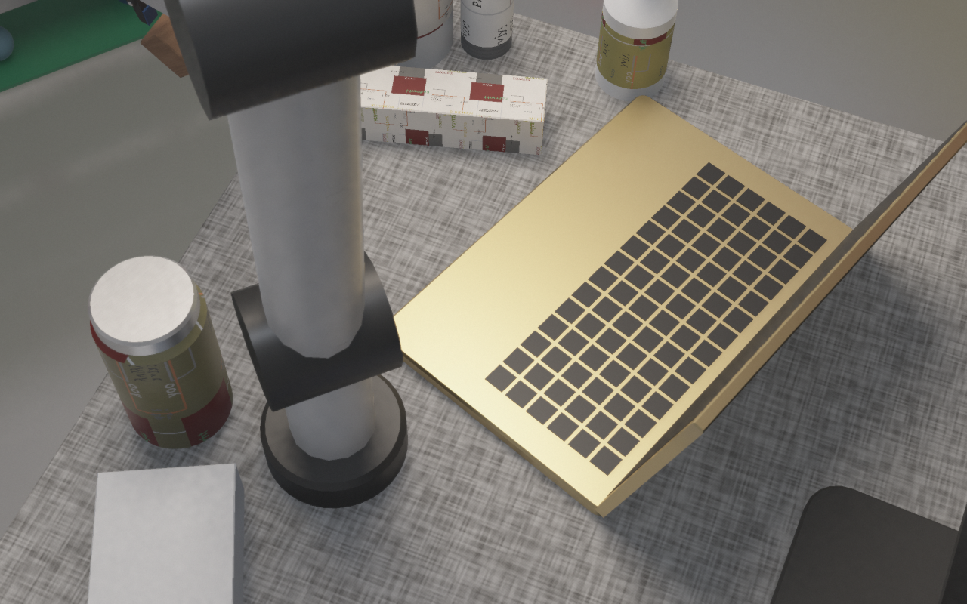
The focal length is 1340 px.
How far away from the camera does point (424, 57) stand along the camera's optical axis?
3.604 feet

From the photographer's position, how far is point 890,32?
87.06 inches

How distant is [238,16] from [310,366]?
0.324m

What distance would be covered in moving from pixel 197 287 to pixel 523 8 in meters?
1.483

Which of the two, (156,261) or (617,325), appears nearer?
(156,261)

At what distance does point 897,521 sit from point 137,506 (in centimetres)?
49.6

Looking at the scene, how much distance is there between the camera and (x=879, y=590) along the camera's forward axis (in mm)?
861

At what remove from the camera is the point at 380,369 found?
79.0cm

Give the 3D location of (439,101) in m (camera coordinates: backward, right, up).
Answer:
(-1.039, -0.034, 0.156)

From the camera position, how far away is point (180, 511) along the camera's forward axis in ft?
2.782

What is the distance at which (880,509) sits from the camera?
89.2 cm

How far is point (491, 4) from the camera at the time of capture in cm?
106.7

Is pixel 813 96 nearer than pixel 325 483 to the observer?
No

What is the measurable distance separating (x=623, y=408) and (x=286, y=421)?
0.758 ft

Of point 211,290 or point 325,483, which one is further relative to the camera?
point 211,290

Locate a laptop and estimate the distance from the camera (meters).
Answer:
(633, 299), 0.978 meters

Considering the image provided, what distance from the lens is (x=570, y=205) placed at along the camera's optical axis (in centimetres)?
102.3

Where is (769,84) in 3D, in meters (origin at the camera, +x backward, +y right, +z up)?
(-2.145, 0.459, 0.348)
